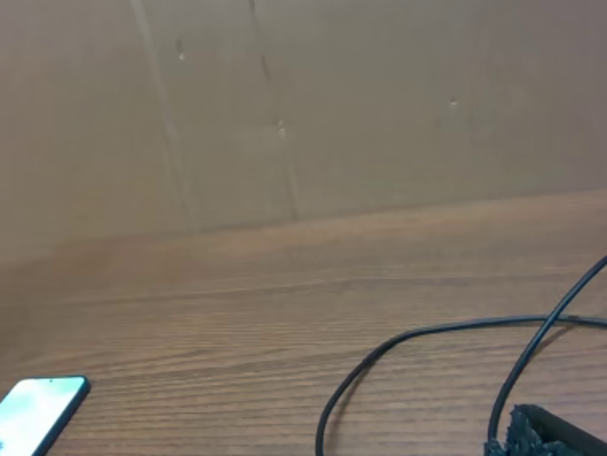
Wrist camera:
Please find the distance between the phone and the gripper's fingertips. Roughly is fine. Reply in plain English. About 38 centimeters.
